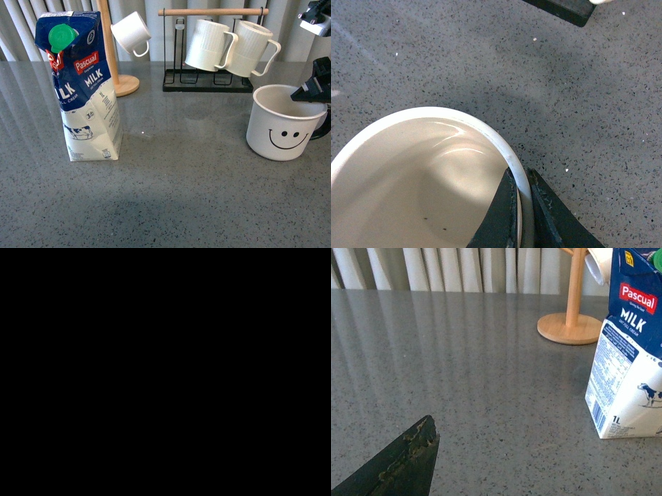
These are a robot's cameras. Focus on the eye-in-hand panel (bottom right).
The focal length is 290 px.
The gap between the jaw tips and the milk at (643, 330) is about 185 mm.
